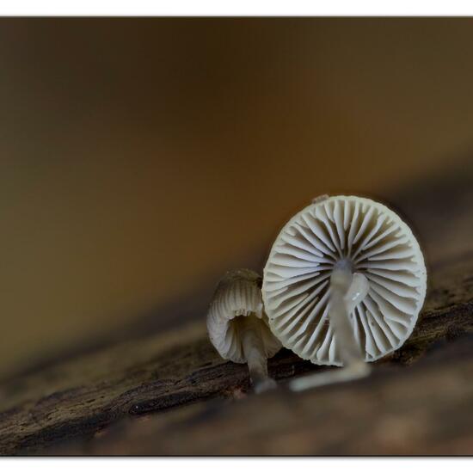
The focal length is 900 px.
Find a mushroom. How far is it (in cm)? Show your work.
Pixel: (343, 285)
Opposite edges: (319, 384), (362, 199)
Apparent span = sqrt((362 - 319)**2 + (384 - 199)**2) = 190 px
Actual span ~ 2.0 cm
Depth = focal length * actual span / apparent span = 900 * 2.0 / 190 = 9.5 cm
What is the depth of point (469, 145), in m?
0.107
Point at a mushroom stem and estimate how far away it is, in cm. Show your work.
Pixel: (341, 328)
Opposite edges: (333, 382), (350, 265)
Apparent span = sqrt((350 - 333)**2 + (382 - 265)**2) = 118 px
Actual span ~ 1.2 cm
Depth = focal length * actual span / apparent span = 900 * 1.2 / 118 = 9.2 cm
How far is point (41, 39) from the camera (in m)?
0.109
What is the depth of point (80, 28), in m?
0.109
